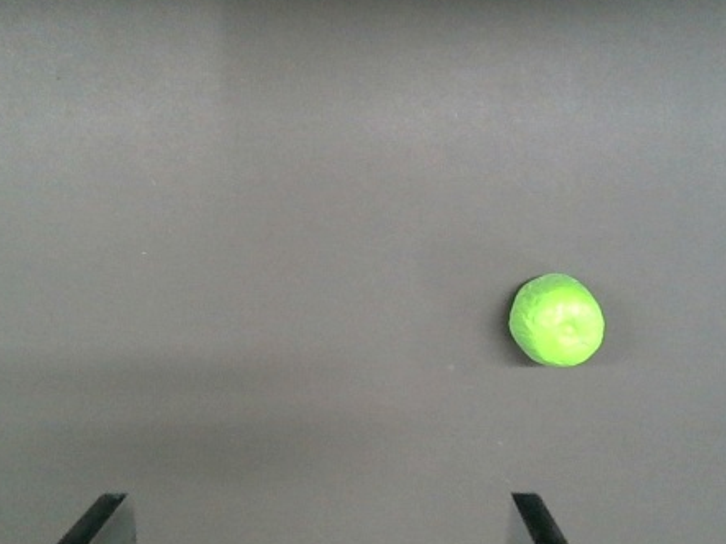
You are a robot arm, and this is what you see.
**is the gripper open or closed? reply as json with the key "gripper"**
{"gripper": "open"}

**Distance of the apple at (556, 320) from camera < 37in?**
Yep

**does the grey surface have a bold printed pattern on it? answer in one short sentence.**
no, it's mostly plain grey with a few tiny light specks.

**Distance between the apple at (556, 320) and point (554, 299) please**
Approximately 0.7in.

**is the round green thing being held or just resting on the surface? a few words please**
resting on the surface

